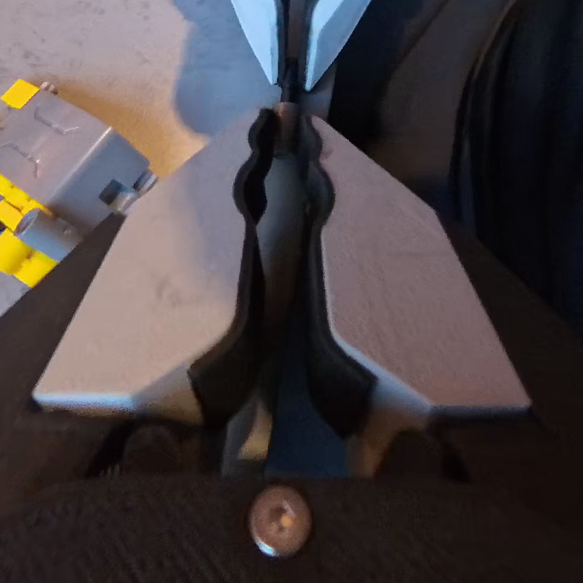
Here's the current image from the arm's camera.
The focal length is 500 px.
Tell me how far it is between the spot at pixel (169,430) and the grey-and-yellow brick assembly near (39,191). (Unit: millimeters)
The distance is about 76 millimeters.
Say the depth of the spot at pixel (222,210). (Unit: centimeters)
It's about 9.5 centimeters away.
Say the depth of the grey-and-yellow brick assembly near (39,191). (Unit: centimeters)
The camera is 11.5 centimeters from the grey-and-yellow brick assembly near (39,191).
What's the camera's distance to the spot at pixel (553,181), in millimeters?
It's 196 millimeters away.
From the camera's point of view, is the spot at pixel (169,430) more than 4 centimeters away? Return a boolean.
true
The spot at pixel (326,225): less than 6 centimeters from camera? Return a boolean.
false
